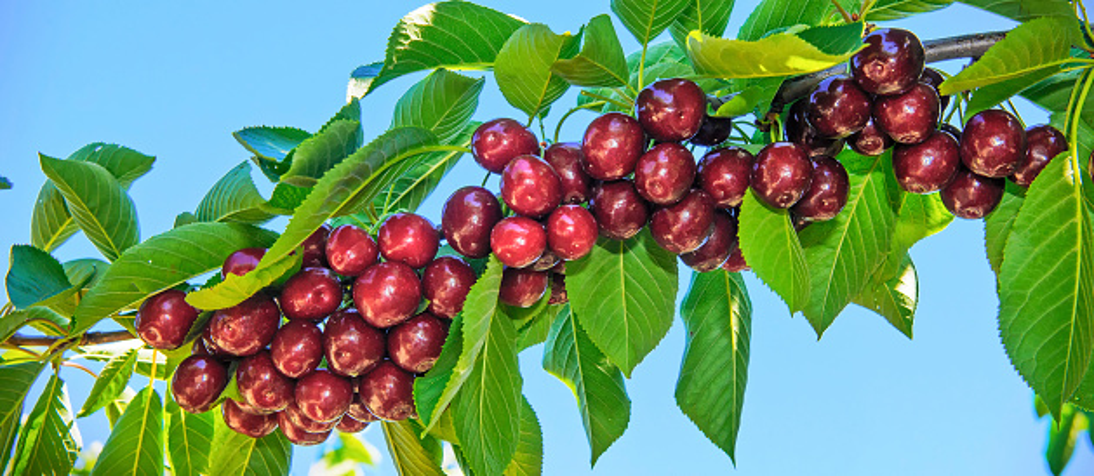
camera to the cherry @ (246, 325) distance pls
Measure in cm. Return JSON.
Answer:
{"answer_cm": 44.3}
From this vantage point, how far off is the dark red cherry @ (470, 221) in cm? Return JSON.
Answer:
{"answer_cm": 42.6}
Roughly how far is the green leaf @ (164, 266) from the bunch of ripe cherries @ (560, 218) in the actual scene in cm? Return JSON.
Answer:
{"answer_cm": 14.3}
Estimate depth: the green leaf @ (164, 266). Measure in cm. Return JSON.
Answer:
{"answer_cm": 45.2}
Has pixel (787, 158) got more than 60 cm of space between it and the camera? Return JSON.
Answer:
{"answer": false}
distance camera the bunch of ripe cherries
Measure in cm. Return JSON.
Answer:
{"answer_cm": 41.9}
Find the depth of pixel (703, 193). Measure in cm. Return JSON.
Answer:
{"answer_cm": 43.3}
